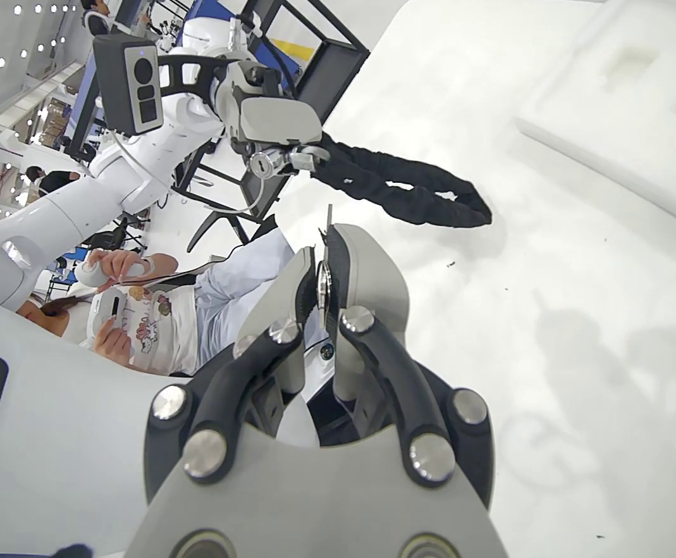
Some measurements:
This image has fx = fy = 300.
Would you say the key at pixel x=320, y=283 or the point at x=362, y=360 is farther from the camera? the key at pixel x=320, y=283
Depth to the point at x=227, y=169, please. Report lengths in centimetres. 263.7 centimetres
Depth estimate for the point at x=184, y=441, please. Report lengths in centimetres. 6.8 centimetres
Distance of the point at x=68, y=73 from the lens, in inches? 163.5 inches
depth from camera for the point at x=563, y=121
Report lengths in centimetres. 32.3 centimetres
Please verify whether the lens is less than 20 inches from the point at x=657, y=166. yep
